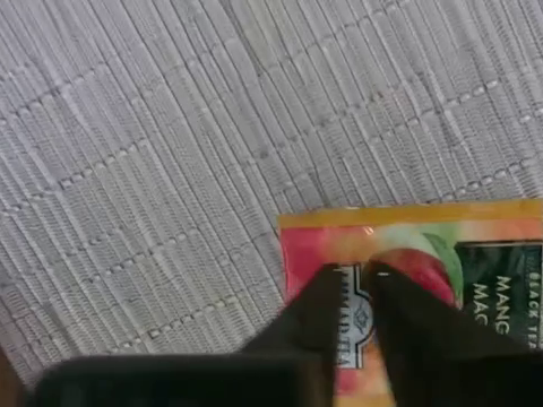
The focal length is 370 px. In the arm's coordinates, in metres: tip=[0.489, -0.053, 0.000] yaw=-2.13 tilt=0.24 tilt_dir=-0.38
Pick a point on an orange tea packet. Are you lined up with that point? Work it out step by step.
Orange tea packet: at (428, 277)
Going straight down, the gripper lands at: (351, 271)
Gap right in the image ≈ 0.021 m
Gap up in the image ≈ 0.000 m
Image right, in the arm's axes = (cos(yaw), sin(yaw)) = (cos(-2.13), sin(-2.13)) = (-0.531, -0.848)
Image up, in the arm's axes = (-sin(yaw), cos(yaw)) = (0.848, -0.531)
Move = gap right × image right + gap up × image up = 0.021 × (-0.531, -0.848) + 0.000 × (0.848, -0.531) = (-0.011, -0.018) m
Target = tip + move = (0.489, -0.053) + (-0.011, -0.018) = (0.478, -0.071) m
Distance to move = √((-0.011)² + (-0.018)²) = 0.021 m
Lined up (within 0.02 m)? 0.021 ≥ 0.02, so no
